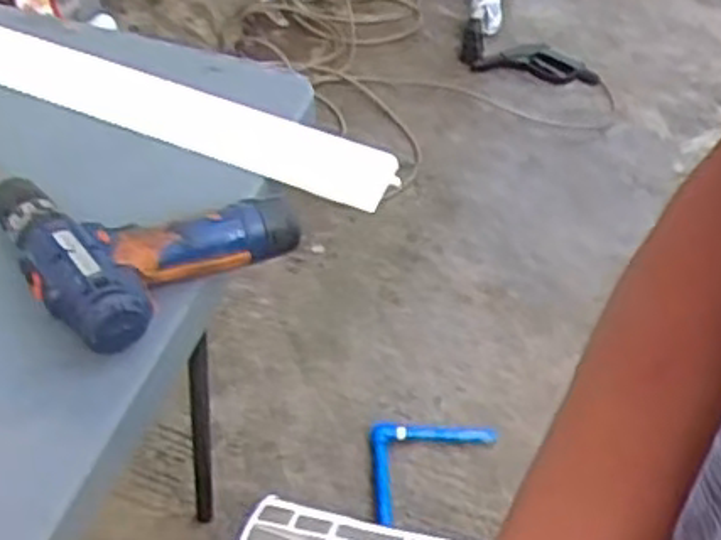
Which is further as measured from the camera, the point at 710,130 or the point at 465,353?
the point at 710,130

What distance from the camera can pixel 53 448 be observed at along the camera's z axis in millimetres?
658

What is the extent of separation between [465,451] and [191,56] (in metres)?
0.88

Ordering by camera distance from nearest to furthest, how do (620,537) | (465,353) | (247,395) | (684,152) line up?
(620,537), (247,395), (465,353), (684,152)

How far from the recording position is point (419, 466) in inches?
62.10

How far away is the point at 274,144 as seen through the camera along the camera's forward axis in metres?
0.93

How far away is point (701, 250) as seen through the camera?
0.36 meters

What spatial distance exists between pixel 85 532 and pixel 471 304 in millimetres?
847

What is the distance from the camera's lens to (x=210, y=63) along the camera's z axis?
0.97 metres

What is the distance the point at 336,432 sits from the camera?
1.61m

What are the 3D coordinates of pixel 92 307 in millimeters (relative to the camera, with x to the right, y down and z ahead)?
(-180, 25, 671)

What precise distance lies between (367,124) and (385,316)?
58.0 centimetres

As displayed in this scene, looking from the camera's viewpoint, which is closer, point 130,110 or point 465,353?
point 130,110

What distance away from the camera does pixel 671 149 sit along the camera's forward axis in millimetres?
2389

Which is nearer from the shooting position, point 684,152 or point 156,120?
point 156,120

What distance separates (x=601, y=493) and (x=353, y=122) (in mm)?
1933

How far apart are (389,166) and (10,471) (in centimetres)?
41.0

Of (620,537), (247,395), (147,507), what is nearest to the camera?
(620,537)

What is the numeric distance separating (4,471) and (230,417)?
0.96 meters

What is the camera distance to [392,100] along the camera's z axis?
228.9 centimetres

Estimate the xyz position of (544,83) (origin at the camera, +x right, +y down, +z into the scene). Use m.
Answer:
(0.450, -0.456, 2.454)

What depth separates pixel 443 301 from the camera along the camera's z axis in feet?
6.19

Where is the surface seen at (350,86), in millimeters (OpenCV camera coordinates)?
(-23, -419, 2295)
